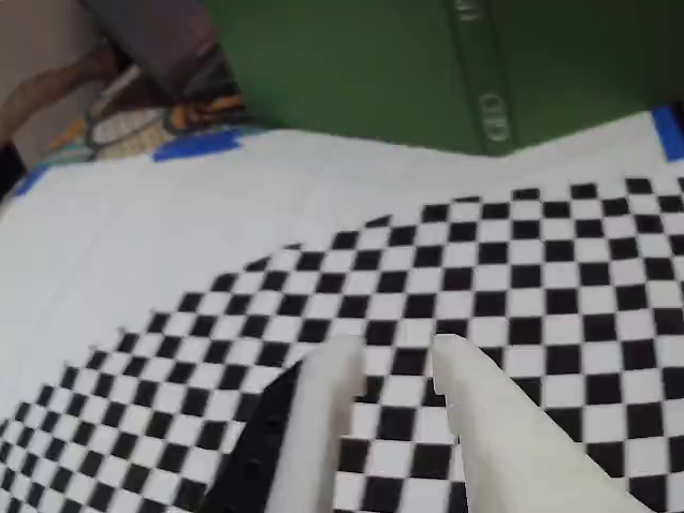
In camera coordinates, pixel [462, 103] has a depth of 15.7 inches.
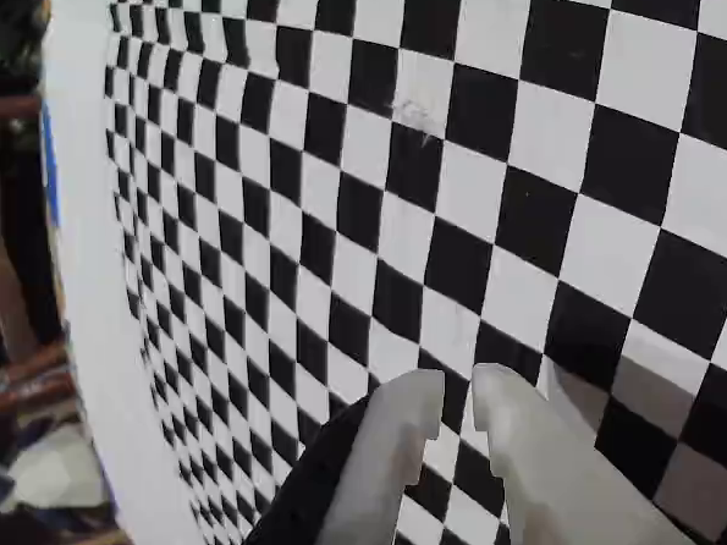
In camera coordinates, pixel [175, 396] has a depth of 15.4 inches.
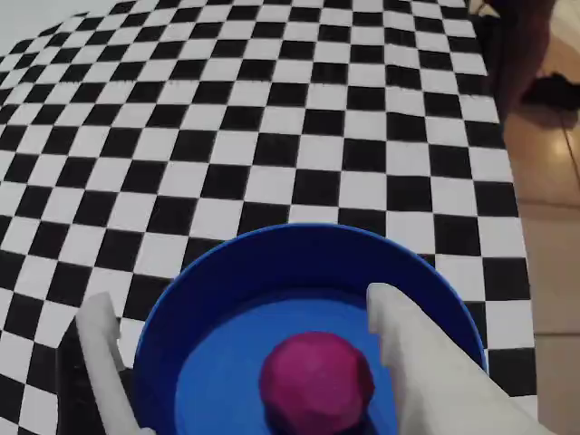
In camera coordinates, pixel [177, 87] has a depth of 10.0 inches.
